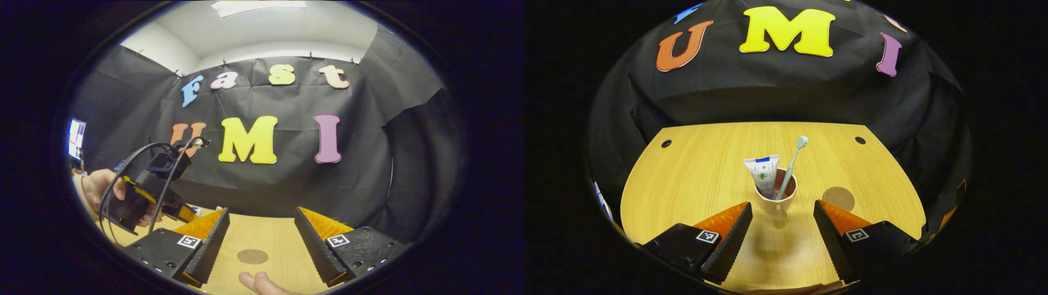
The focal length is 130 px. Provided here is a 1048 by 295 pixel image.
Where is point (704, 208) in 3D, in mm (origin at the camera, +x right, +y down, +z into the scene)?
(-170, 139, 217)

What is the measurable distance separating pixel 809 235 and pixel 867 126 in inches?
25.56

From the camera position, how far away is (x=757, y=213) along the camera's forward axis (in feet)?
0.75

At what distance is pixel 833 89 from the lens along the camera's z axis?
43.4 cm

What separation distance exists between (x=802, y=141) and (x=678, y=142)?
0.46 meters

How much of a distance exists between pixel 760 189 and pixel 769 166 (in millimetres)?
52

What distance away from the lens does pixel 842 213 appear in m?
0.11

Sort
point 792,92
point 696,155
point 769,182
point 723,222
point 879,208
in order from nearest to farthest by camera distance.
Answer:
point 723,222, point 769,182, point 879,208, point 696,155, point 792,92

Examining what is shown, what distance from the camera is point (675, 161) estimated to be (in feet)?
1.00

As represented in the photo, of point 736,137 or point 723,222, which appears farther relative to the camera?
point 736,137

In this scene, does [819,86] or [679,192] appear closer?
[679,192]

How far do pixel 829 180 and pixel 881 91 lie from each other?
53.2cm

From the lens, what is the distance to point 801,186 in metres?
0.29

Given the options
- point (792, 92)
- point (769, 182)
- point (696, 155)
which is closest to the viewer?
point (769, 182)

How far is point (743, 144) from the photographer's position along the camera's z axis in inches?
15.64

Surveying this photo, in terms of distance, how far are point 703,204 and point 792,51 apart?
1.843 ft

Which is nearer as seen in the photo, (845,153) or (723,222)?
(723,222)

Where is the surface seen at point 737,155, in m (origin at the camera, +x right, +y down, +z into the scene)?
(-0.132, 0.014, 0.357)

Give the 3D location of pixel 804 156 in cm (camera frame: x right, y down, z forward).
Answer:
(6.0, 2.0, 37.8)

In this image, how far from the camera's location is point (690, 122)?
1.549ft

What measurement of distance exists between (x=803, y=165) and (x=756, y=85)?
1.135ft

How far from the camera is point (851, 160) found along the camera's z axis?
0.38 m

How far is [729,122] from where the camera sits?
51.2 cm
